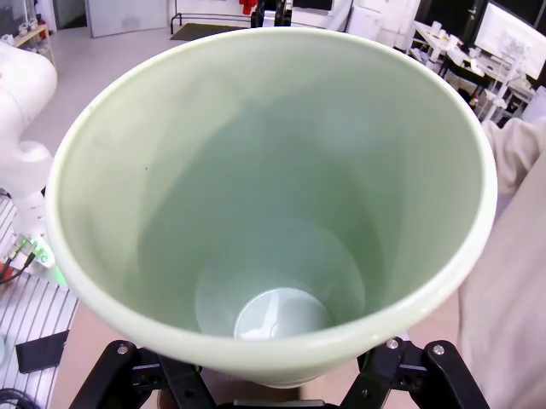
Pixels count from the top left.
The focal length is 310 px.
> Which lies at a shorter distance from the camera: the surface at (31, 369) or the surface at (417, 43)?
surface at (31, 369)
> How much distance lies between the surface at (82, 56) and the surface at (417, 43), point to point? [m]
3.53
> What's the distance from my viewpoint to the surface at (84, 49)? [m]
2.76
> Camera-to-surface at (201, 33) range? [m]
3.13
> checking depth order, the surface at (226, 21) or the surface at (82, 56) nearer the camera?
surface at (82, 56)
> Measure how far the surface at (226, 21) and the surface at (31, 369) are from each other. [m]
3.87
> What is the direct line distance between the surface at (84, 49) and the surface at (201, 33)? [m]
1.42
